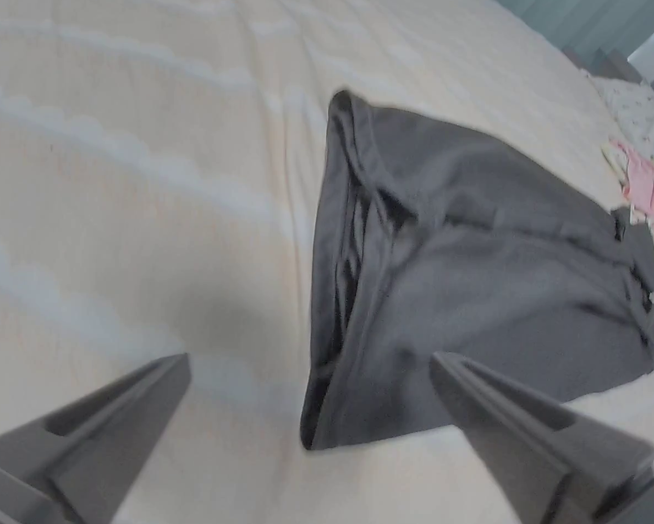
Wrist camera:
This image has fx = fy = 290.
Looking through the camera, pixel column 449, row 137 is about 20.2 cm away.
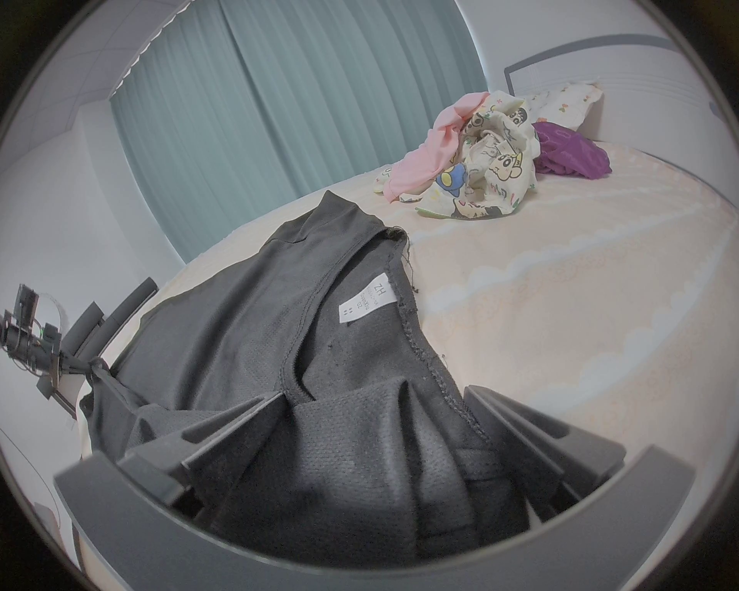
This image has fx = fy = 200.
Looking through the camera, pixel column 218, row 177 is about 132.8 cm away.
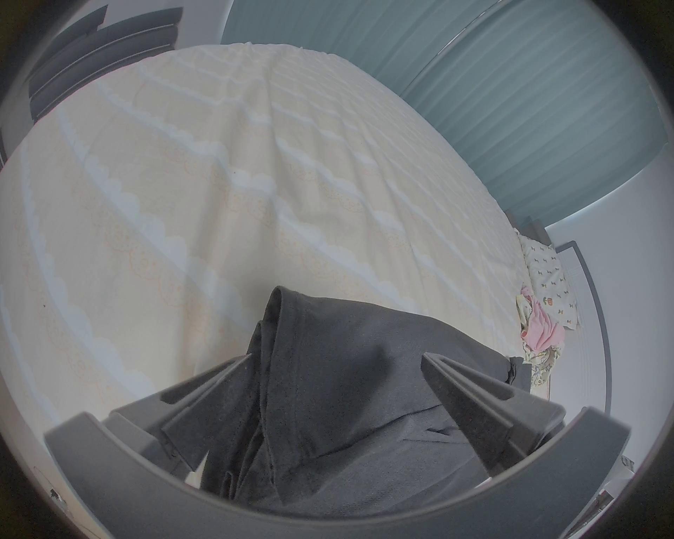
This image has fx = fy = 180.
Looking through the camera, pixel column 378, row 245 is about 17.5 cm away.
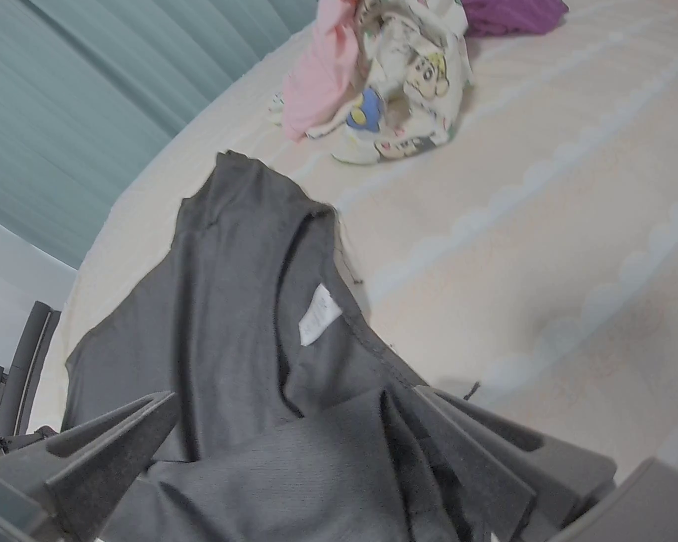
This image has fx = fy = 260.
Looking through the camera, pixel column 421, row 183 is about 17.5 cm away.
